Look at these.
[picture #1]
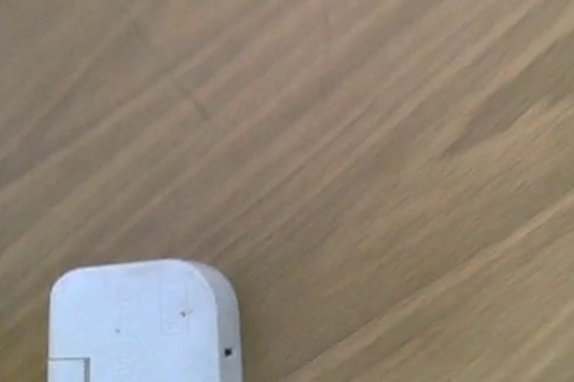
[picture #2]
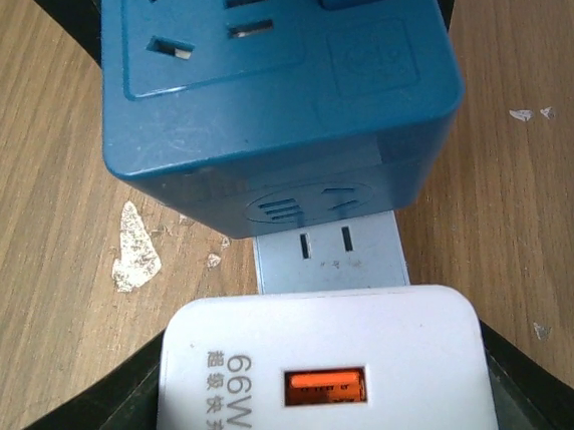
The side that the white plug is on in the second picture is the right.
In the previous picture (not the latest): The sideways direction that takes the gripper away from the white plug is right.
